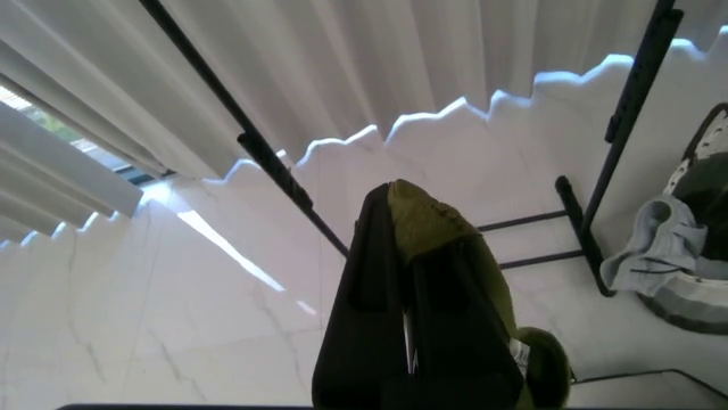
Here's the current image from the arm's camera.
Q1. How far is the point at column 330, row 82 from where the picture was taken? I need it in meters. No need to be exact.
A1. 1.4

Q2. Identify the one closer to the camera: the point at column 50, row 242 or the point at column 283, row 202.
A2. point at column 283, row 202

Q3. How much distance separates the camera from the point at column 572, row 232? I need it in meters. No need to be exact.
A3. 1.2

